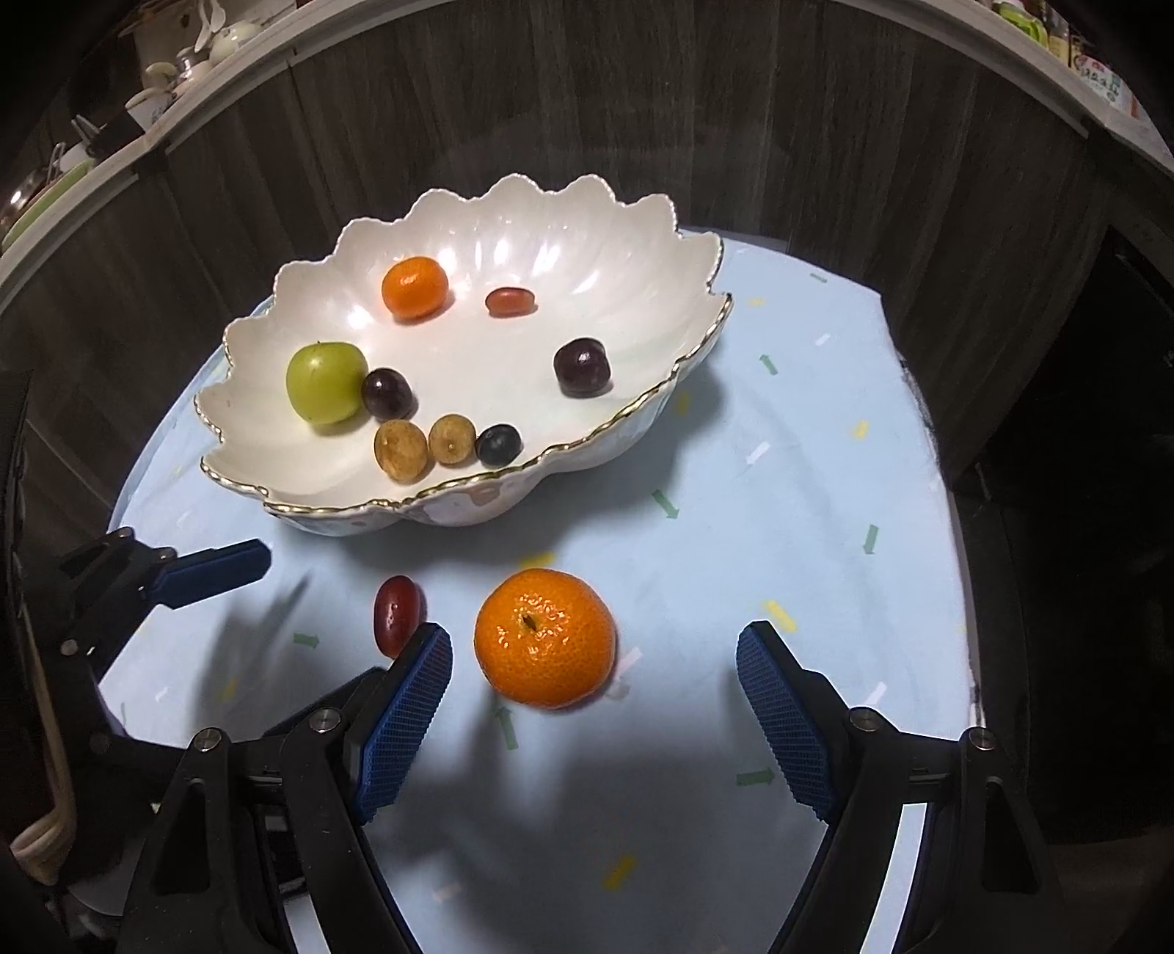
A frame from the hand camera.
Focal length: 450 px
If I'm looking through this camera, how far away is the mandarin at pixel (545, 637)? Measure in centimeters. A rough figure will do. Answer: 13 cm
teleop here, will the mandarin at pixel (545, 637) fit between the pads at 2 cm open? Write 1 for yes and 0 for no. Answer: 0
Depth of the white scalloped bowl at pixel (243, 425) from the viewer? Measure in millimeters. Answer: 182 mm
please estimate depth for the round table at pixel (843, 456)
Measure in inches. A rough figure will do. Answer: 8 in
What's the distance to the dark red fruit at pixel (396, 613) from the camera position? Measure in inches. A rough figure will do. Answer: 6 in
